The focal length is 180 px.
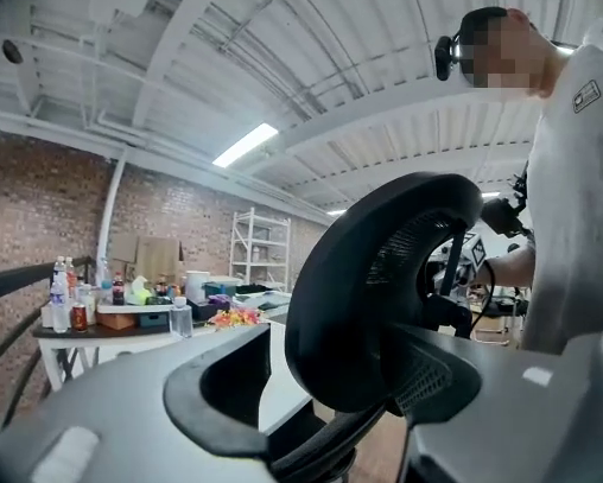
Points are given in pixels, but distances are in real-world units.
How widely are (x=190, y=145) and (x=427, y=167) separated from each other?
4.085 m

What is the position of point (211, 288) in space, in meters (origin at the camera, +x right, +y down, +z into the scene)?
(-0.649, 0.338, 1.221)

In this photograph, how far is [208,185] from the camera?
3.012 meters

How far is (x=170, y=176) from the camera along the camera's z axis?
2545 millimetres

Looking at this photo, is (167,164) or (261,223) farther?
(261,223)

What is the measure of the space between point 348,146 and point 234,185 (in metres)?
2.255

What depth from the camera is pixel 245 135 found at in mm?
1733

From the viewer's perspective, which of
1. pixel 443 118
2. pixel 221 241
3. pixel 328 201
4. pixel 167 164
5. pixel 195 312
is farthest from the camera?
pixel 328 201

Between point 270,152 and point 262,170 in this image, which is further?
point 262,170

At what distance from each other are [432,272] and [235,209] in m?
3.625

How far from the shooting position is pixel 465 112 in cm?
140.8

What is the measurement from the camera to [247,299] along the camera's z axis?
4.325 ft

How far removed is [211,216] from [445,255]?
3.429 m

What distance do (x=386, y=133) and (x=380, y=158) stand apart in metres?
0.685

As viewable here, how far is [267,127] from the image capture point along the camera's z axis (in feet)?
5.214

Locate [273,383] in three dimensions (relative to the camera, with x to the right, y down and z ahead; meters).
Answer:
(-0.085, 0.389, 0.416)

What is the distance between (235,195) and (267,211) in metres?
0.888

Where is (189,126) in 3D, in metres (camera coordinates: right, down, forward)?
(-1.687, -1.681, 2.205)

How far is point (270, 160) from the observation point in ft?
8.746

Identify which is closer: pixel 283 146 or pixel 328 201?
pixel 283 146

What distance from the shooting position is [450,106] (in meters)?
1.169

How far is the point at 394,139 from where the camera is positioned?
2291 millimetres

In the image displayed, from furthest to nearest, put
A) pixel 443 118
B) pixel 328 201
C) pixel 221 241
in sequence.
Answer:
1. pixel 328 201
2. pixel 221 241
3. pixel 443 118
